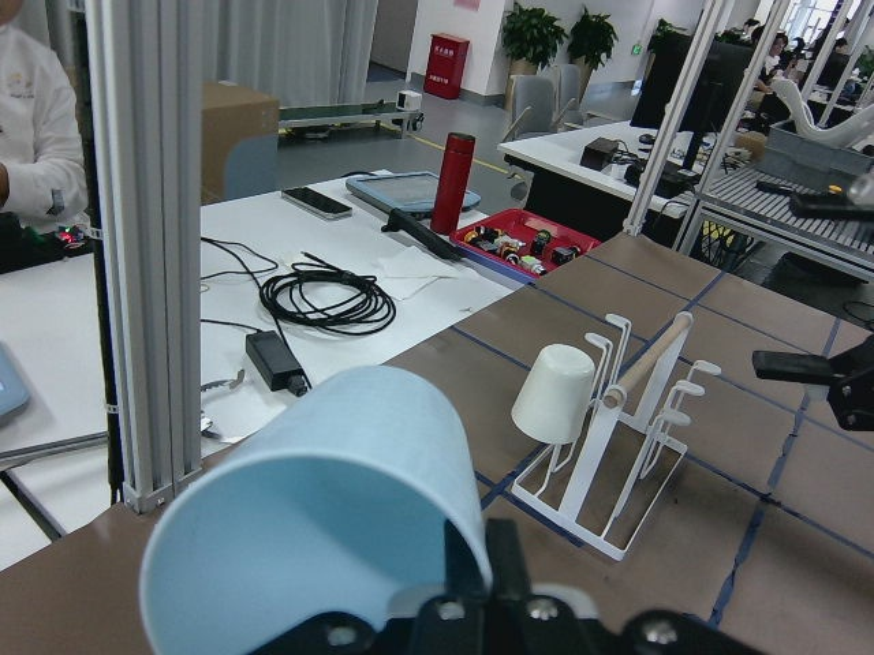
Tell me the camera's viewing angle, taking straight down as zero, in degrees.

approx. 59 degrees

